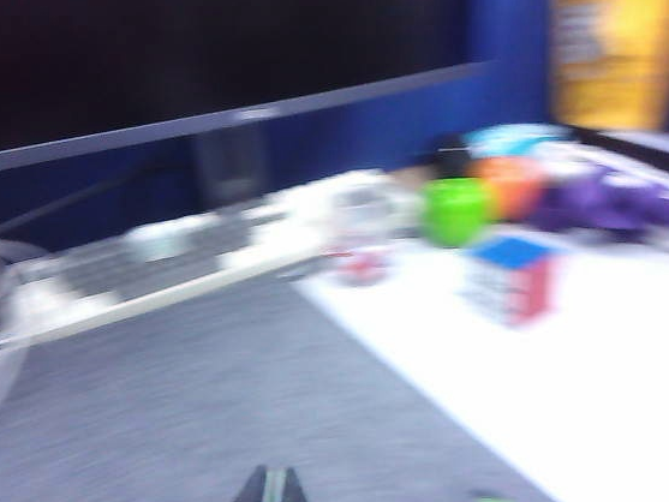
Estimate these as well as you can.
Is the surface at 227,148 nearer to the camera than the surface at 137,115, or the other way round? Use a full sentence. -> Of the surface at 227,148 and the surface at 137,115, the one nearer the lens is the surface at 137,115.
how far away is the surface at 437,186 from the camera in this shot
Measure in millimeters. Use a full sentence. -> The surface at 437,186 has a depth from the camera of 612 millimetres.
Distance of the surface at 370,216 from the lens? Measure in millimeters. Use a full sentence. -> From the lens, the surface at 370,216 is about 531 millimetres away.
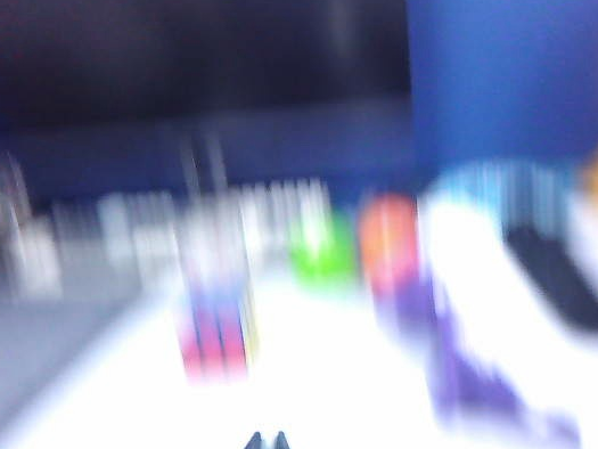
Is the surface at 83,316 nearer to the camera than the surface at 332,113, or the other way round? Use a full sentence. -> Of the surface at 83,316 and the surface at 332,113, the one nearer the lens is the surface at 83,316.
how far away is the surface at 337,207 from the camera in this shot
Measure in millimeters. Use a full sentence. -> The surface at 337,207 has a depth from the camera of 779 millimetres.
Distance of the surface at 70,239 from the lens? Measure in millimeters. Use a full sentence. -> From the lens, the surface at 70,239 is about 721 millimetres away.
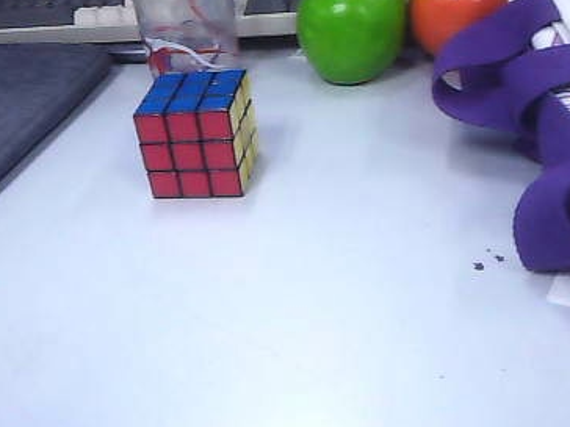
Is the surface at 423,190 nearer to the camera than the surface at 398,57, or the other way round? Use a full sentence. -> Of the surface at 423,190 and the surface at 398,57, the one nearer the lens is the surface at 423,190.
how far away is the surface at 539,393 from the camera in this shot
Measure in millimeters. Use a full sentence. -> The surface at 539,393 has a depth from the camera of 278 millimetres.
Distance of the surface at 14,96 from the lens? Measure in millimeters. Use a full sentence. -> From the lens, the surface at 14,96 is about 537 millimetres away.
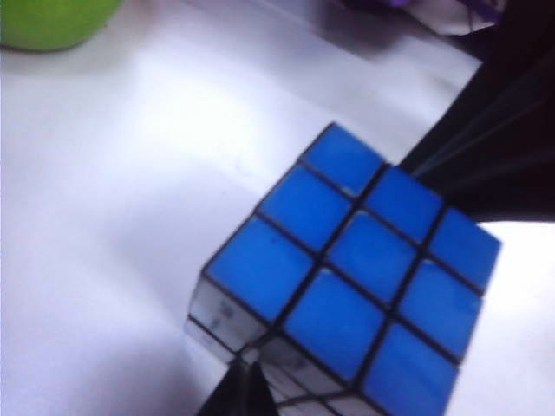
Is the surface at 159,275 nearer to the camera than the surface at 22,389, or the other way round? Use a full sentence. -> Of the surface at 159,275 and the surface at 22,389, the one nearer the lens is the surface at 22,389.
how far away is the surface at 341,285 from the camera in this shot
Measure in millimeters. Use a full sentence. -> The surface at 341,285 has a depth from the camera of 86 millimetres.
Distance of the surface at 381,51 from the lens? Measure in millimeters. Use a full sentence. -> From the lens, the surface at 381,51 is about 233 millimetres away.
